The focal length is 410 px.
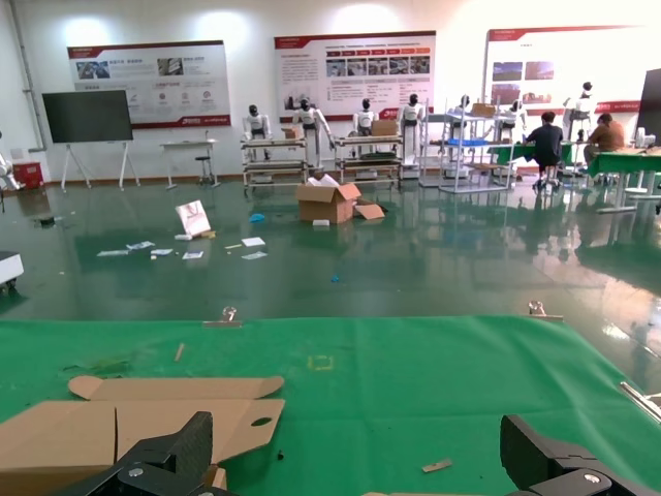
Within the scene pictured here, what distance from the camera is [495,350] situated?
64.9cm

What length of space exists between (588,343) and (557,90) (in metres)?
7.398

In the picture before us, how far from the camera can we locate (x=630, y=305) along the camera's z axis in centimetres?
286.0

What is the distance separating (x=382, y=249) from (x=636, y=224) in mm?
3032

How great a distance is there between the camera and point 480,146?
633.1cm

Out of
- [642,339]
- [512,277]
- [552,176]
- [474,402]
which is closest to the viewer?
[474,402]

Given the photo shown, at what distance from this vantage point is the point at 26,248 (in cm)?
415.2

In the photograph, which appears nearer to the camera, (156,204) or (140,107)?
(156,204)

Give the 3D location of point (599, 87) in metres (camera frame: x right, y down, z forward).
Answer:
(4.449, -2.724, 6.672)

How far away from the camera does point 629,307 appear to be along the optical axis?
2.844 metres

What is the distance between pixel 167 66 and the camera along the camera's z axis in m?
6.680

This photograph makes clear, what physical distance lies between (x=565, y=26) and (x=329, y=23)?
12.579ft

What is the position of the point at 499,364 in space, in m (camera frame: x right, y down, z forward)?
(0.253, 0.172, 0.611)

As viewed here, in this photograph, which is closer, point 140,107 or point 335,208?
point 335,208

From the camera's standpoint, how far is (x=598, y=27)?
6425mm

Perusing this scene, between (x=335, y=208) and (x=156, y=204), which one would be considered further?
(x=156, y=204)

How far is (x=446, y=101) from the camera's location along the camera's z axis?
22.916 feet

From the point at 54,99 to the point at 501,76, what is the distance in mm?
7407

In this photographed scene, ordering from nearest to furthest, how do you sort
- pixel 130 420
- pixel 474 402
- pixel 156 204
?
pixel 130 420, pixel 474 402, pixel 156 204

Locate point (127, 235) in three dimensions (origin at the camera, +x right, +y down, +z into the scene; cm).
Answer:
(-232.6, -17.6, 456.4)

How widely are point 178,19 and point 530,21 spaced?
5722mm

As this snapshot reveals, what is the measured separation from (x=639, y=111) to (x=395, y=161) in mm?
4162

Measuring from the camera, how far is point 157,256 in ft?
12.764
